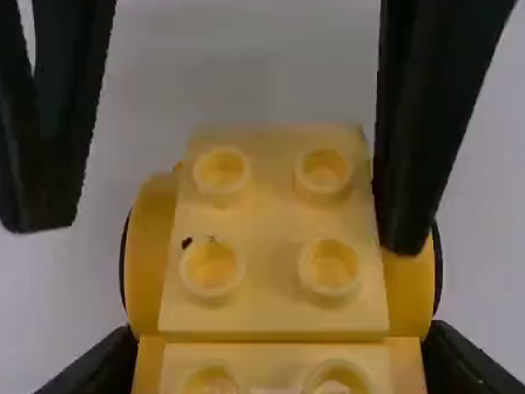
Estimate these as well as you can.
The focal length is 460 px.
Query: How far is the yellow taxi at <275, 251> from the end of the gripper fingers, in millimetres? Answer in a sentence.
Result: The gap from the gripper tips to the yellow taxi at <275, 251> is around 34 mm.
